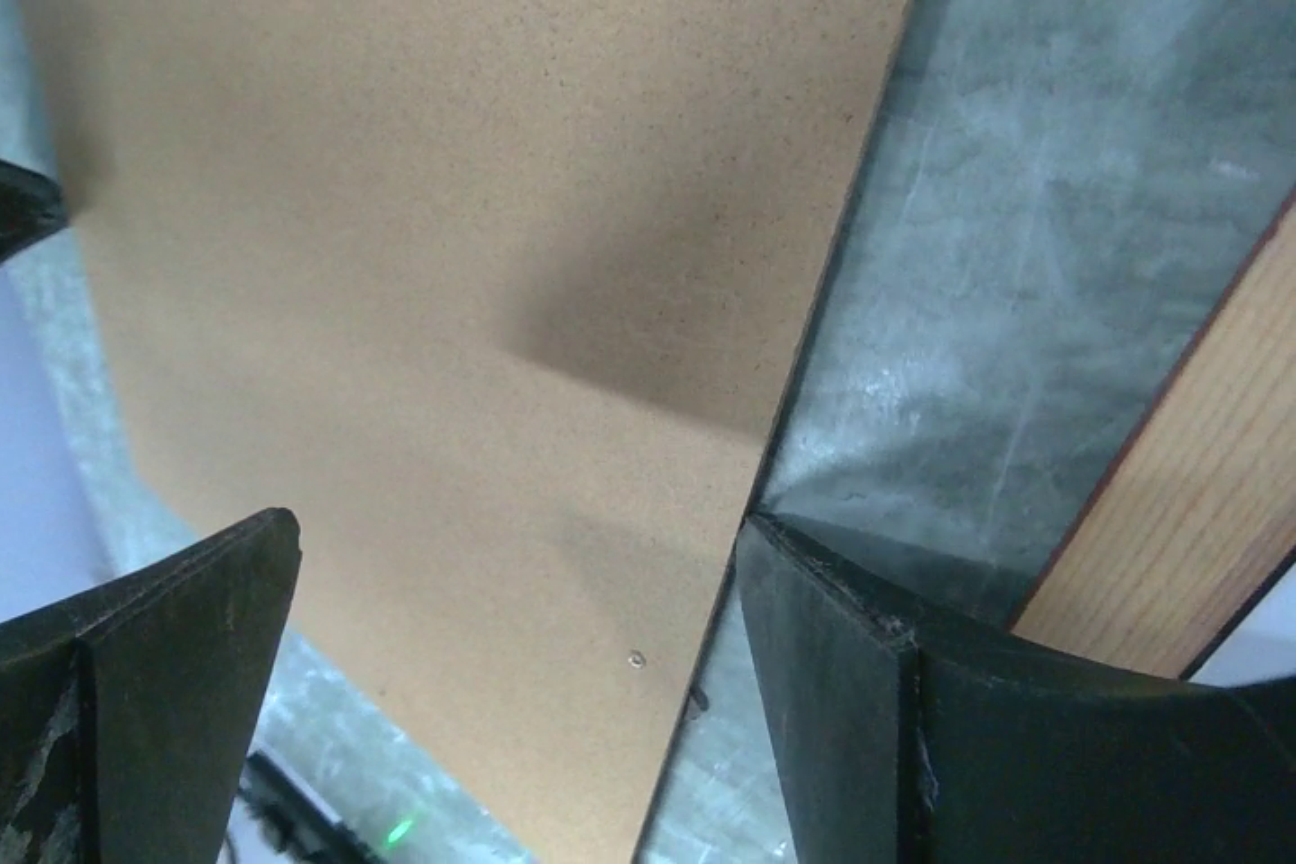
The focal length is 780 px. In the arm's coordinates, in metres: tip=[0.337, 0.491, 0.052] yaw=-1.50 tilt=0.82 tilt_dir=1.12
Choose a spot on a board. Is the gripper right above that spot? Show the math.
Board: pixel (456, 216)
Spot straight below the gripper: (620, 463)
Offset right in the picture ~ -0.047 m
Offset up in the picture ~ 0.046 m
Picture right, in the arm's axes = (cos(yaw), sin(yaw)) = (cos(-1.50), sin(-1.50)) = (0.071, -0.997)
Picture up, in the arm's axes = (-sin(yaw), cos(yaw)) = (0.997, 0.071)
Move = offset right * picture right + offset up * picture up = -0.047 * (0.071, -0.997) + 0.046 * (0.997, 0.071) = (0.043, 0.050) m
Goal = tip + move = (0.337, 0.491) + (0.043, 0.050) = (0.380, 0.541) m
Length of the move = sqrt(0.043**2 + 0.050**2) = 0.066 m
Lined up (within 0.02 m)? 0.066 >= 0.02, so no
